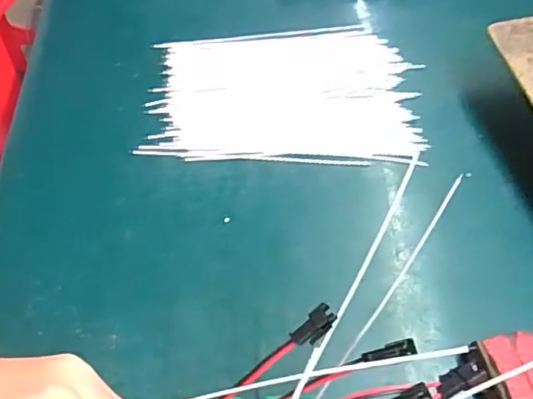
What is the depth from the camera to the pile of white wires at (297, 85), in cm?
36.8
